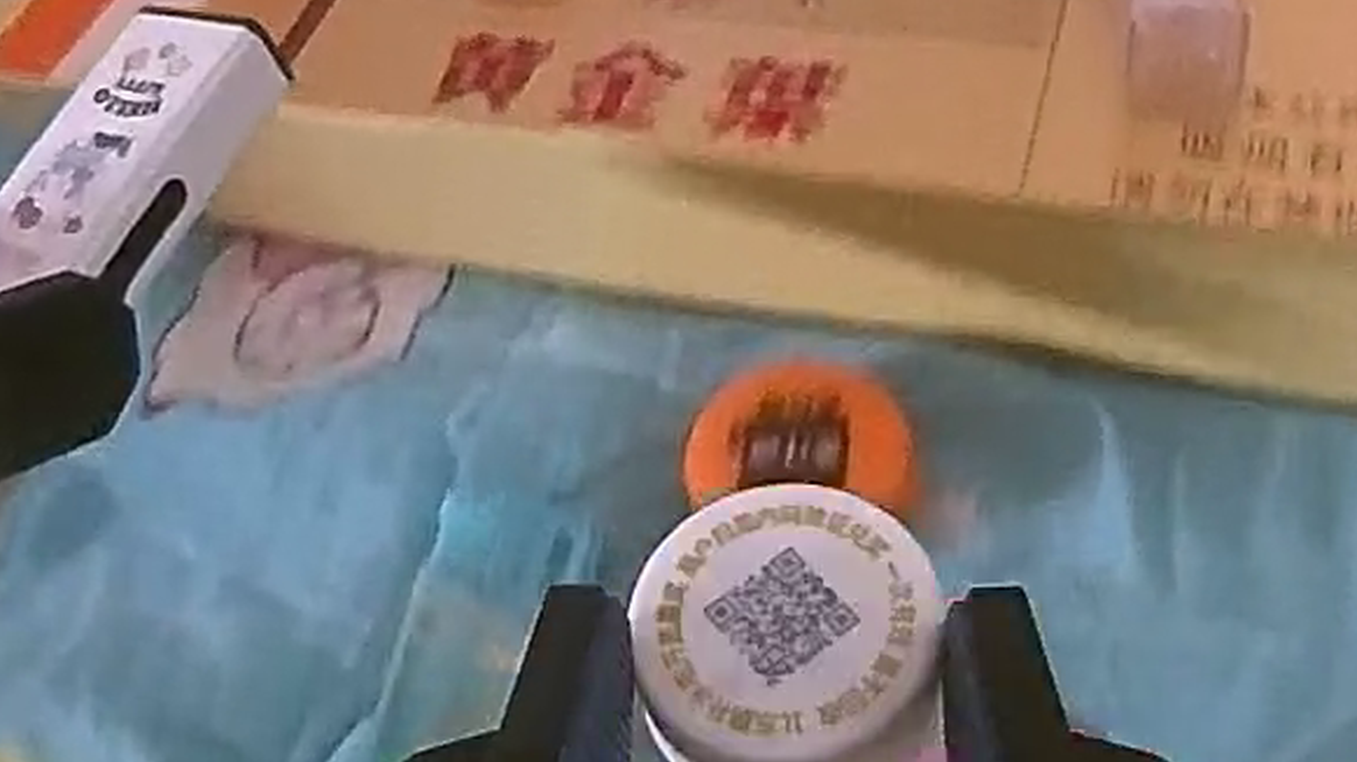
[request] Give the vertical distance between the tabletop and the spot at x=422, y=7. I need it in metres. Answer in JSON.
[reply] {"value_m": 0.000}
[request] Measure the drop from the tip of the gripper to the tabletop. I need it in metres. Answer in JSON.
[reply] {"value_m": 0.044}
